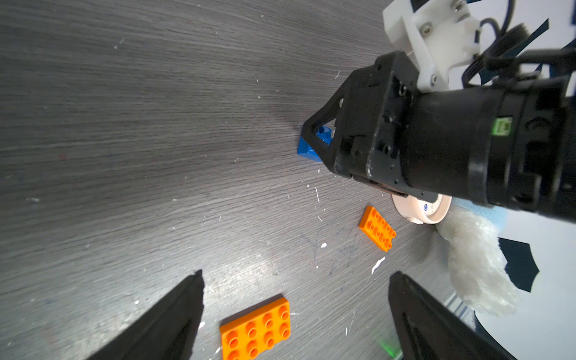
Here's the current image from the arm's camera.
Operator: What's the along-axis gap between the gripper tips and the orange brick at <375, 226>, in mm?
Robot: Roughly 148 millimetres.
Operator: I need to center on the orange brick at <375, 226>. Shift left or right?
Robot: Right.
